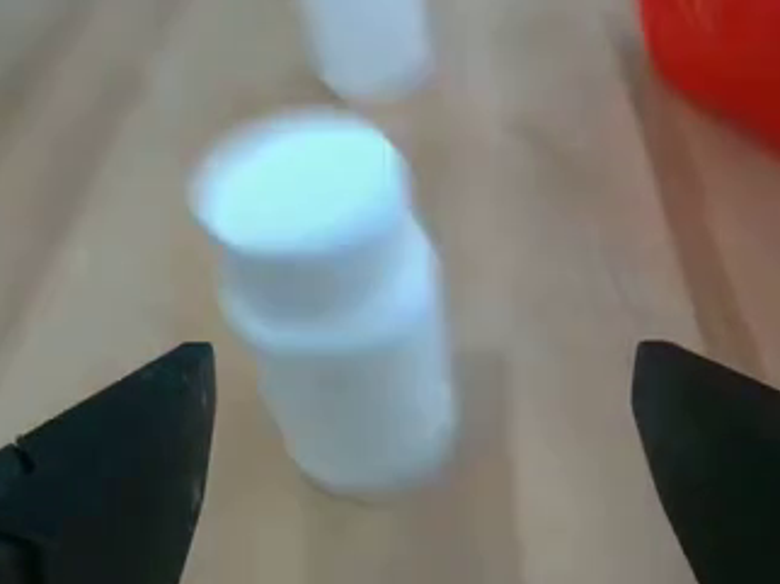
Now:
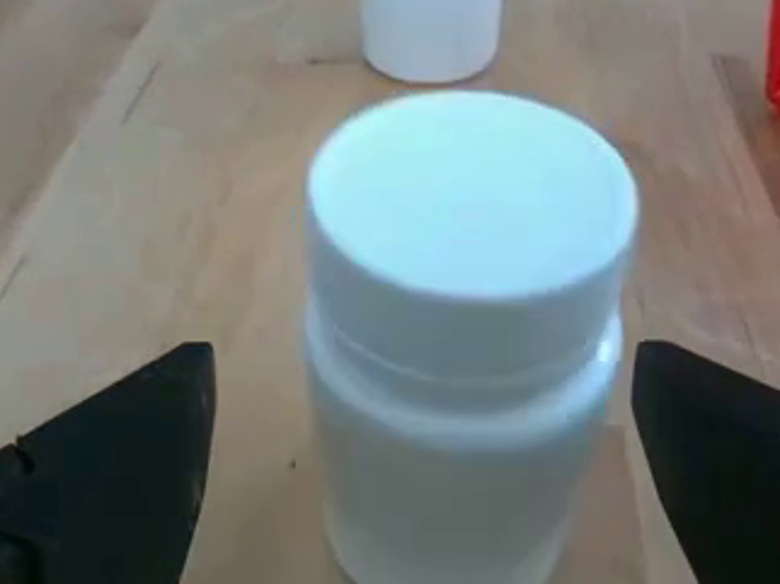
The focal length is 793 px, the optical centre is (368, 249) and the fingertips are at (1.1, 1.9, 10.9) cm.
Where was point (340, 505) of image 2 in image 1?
[291, 428]
